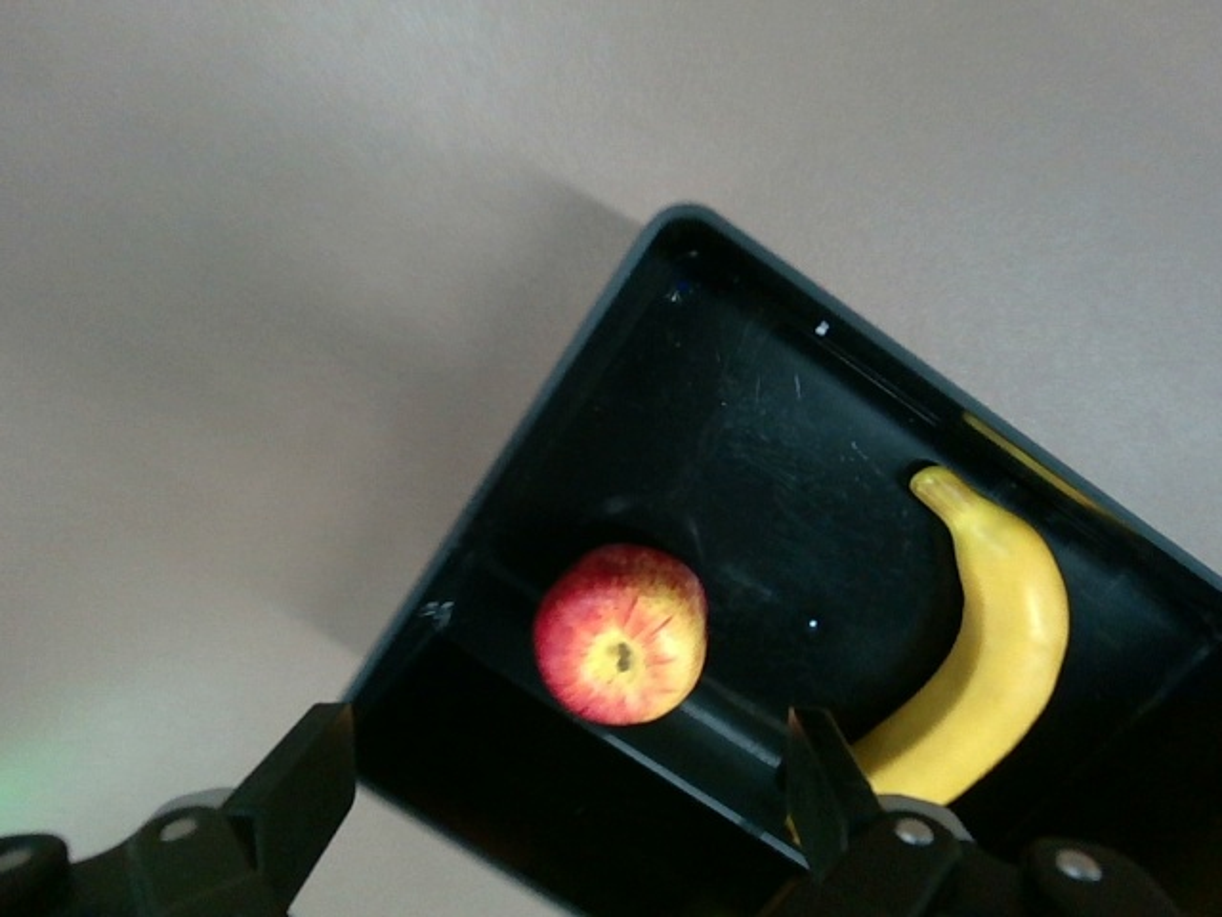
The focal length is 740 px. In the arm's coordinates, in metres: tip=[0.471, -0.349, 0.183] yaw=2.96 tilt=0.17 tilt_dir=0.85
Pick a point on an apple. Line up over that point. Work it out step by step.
Apple: pixel (621, 621)
Where the gripper would land: (629, 506)
Error right in the image: about 0.001 m
Error up in the image: about -0.027 m
Image right, in the arm's axes = (cos(yaw), sin(yaw)) = (cos(2.96), sin(2.96)) = (-0.984, 0.181)
Image up, in the arm's axes = (-sin(yaw), cos(yaw)) = (-0.181, -0.984)
Move = error right * image right + error up * image up = 0.001 * (-0.984, 0.181) + (-0.027) * (-0.181, -0.984) = (0.004, 0.027) m
Goal = tip + move = (0.471, -0.349) + (0.004, 0.027) = (0.475, -0.322) m
Distance to move = sqrt(0.004^2 + 0.027^2) = 0.027 m
Lined up before moving (within 0.02 m)? 0.027 >= 0.02, so no
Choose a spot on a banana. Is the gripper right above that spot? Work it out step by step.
Banana: pixel (961, 725)
Where the gripper would land: (629, 506)
Error right in the image: about 0.143 m
Error up in the image: about -0.085 m
Image right, in the arm's axes = (cos(yaw), sin(yaw)) = (cos(2.96), sin(2.96)) = (-0.984, 0.181)
Image up, in the arm's axes = (-sin(yaw), cos(yaw)) = (-0.181, -0.984)
Move = error right * image right + error up * image up = 0.143 * (-0.984, 0.181) + (-0.085) * (-0.181, -0.984) = (-0.125, 0.110) m
Goal = tip + move = (0.471, -0.349) + (-0.125, 0.110) = (0.346, -0.239) m
Distance to move = sqrt((-0.125)^2 + 0.110^2) = 0.167 m
Lined up (within 0.02 m)? 0.167 >= 0.02, so no
